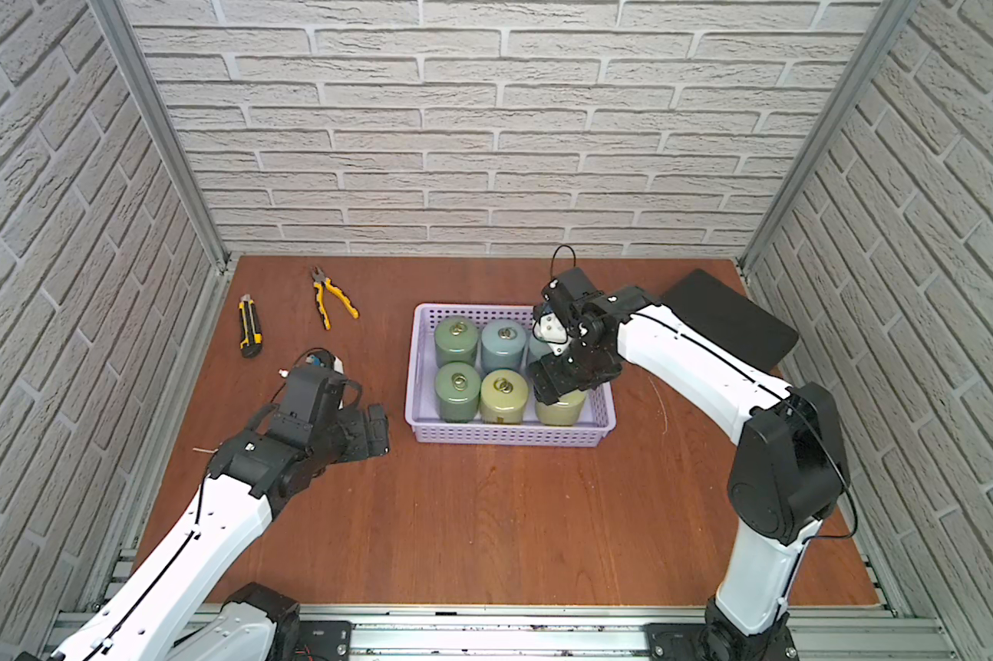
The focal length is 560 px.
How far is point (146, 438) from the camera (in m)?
1.000
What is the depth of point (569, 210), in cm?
117.2
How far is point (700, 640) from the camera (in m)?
0.757
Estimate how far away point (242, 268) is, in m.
1.218
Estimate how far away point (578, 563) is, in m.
0.834
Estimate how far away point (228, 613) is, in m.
0.627
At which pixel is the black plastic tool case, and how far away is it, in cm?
(737, 314), 107.1 cm
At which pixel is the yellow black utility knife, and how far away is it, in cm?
(251, 341), 106.8 cm
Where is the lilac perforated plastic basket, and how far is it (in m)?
(471, 383), 0.929 m
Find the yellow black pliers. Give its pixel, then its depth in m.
(321, 282), 1.163 m
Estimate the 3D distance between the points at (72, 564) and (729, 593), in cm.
88.8
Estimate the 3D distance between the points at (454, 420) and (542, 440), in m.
0.158
